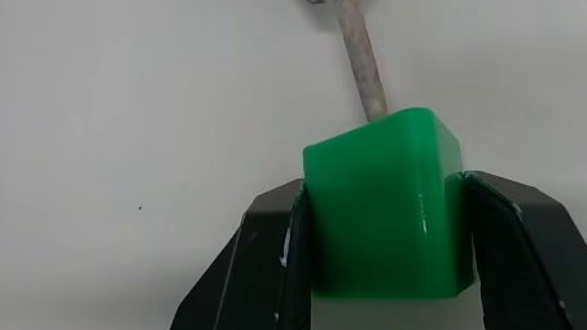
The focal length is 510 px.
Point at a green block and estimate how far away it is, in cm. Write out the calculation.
Pixel: (385, 179)
Opposite edges: (381, 119), (394, 298)
Span in pixels = sqrt((394 - 381)**2 + (298 - 119)**2) = 179 px
True span ~ 2.9 cm
Distance from the camera = focal length * true span / span in pixels = 510 * 2.9 / 179 = 8.3 cm
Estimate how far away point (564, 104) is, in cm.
9.5
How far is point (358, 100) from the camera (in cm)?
10.3
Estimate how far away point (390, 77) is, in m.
0.097
